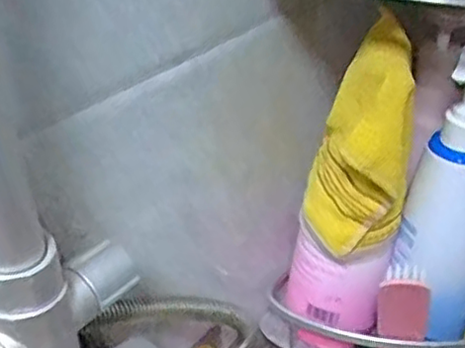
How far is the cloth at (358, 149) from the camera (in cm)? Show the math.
Edge pixels: (393, 14), (341, 259)
True size ~ 15.8 cm
Apparent size = sqrt((393 - 341)**2 + (259 - 14)**2) = 250 px
Focal length ~ 690 px
Depth = focal length * true size / apparent size = 690 * 15.8 / 250 = 43.6 cm
